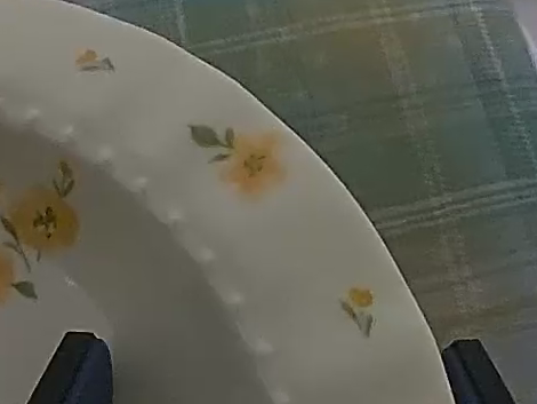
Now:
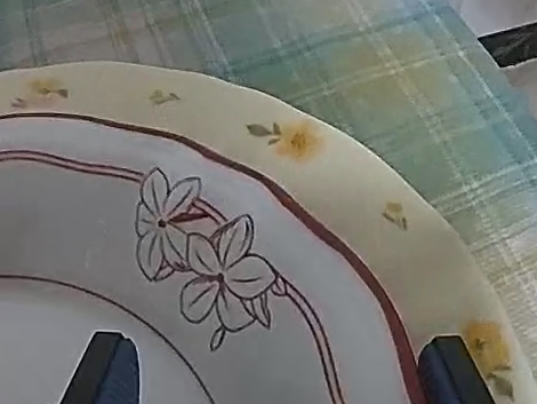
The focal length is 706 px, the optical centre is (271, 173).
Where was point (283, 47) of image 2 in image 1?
out of view
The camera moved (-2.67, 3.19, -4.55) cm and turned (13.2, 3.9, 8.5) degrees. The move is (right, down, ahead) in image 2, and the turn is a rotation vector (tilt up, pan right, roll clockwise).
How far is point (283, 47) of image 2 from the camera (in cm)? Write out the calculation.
Match in image 1: out of view, so can't triangulate
Depth by eye ≈ 22.9 cm
